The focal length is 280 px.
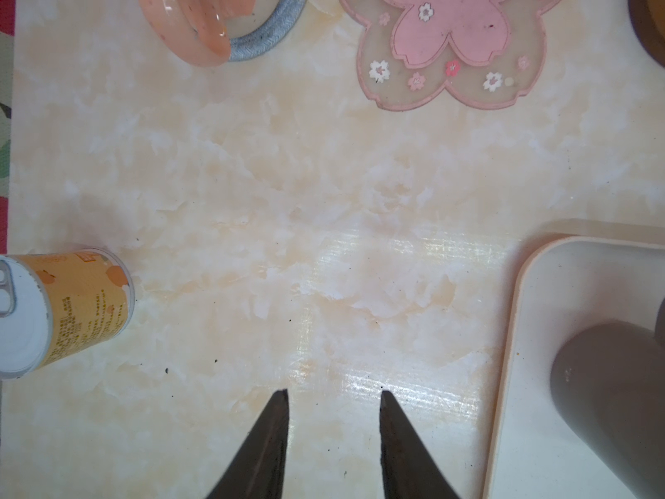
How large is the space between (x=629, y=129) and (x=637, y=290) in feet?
0.311

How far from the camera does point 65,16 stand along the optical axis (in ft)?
0.732

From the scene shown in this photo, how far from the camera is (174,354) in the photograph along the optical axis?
22.8cm

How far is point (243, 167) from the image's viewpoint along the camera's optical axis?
0.210m

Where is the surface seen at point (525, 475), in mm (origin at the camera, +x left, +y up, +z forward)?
(-133, -145, 192)

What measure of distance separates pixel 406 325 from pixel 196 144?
0.203 meters

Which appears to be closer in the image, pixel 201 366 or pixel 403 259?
pixel 403 259

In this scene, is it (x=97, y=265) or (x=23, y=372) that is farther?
(x=97, y=265)

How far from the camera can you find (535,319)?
0.608ft

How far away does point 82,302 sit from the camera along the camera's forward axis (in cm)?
18.9

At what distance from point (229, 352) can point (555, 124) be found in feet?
0.902

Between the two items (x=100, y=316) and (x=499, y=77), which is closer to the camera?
(x=499, y=77)

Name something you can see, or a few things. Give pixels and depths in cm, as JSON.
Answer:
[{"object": "small orange can", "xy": [39, 312], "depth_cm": 17.1}, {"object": "blue-grey coaster", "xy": [271, 34], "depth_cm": 19.5}]

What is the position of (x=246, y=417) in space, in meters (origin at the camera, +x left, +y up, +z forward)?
(0.068, -0.124, 0.222)

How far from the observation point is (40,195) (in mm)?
236

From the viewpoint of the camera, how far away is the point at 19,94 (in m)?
0.233

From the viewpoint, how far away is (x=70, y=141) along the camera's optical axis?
229 mm

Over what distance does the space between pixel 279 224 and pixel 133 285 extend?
133mm
